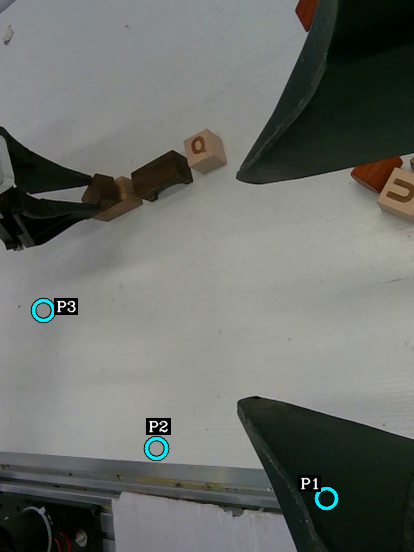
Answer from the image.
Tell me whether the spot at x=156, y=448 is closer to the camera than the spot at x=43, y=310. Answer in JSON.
{"estimate": true}
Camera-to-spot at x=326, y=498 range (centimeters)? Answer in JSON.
{"estimate_cm": 8.5}
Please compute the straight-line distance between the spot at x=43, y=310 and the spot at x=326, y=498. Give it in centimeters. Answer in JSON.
{"estimate_cm": 52.5}
